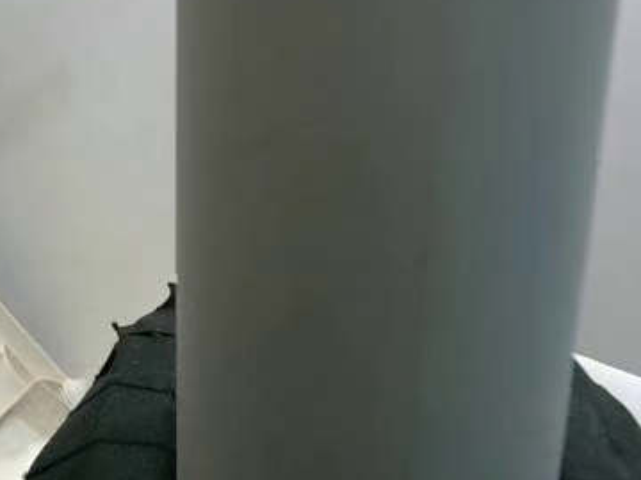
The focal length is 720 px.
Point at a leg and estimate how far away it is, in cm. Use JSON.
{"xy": [399, 248], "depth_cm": 5.8}
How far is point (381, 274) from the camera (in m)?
0.058
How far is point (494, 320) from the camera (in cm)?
6.0
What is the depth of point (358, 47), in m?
0.055
